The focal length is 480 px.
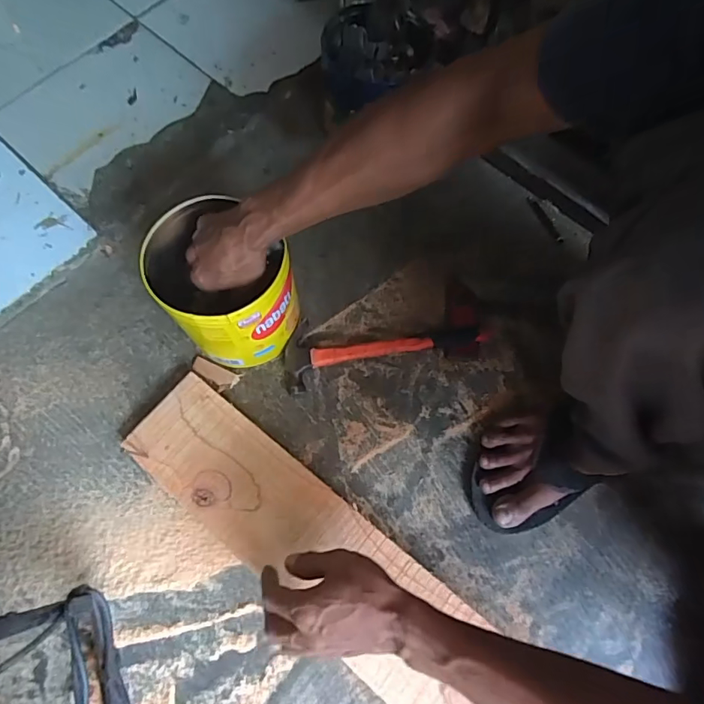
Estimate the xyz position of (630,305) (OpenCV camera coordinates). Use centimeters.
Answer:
(14.9, -2.5, 25.6)

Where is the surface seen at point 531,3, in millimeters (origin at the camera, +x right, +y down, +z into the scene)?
(240, -467, 641)

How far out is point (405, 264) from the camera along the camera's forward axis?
0.672 m

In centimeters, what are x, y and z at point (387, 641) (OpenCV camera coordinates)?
(2.8, 22.7, 37.7)

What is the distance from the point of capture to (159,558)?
542 millimetres

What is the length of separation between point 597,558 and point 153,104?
34.61 inches

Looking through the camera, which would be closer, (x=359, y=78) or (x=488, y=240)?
(x=359, y=78)

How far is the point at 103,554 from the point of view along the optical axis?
21.37 inches

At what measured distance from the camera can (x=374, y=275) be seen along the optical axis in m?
0.666

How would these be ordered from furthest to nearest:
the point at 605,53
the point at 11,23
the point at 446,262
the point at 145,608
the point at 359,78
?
the point at 11,23, the point at 446,262, the point at 359,78, the point at 145,608, the point at 605,53

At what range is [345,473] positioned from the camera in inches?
22.68

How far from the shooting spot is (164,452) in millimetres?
561

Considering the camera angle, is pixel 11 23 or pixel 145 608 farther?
pixel 11 23

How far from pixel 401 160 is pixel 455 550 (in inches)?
16.67

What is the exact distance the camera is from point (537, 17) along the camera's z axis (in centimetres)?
64.7

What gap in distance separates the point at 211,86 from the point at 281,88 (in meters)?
0.110

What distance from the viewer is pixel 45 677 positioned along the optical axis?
1.648 ft

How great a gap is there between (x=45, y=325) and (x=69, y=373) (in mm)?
81

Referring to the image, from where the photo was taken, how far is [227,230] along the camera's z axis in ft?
1.578

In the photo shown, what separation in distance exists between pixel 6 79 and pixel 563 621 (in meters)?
1.084

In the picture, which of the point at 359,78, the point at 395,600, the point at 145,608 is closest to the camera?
the point at 395,600

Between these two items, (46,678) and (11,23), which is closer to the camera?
(46,678)

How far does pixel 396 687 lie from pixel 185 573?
0.254m
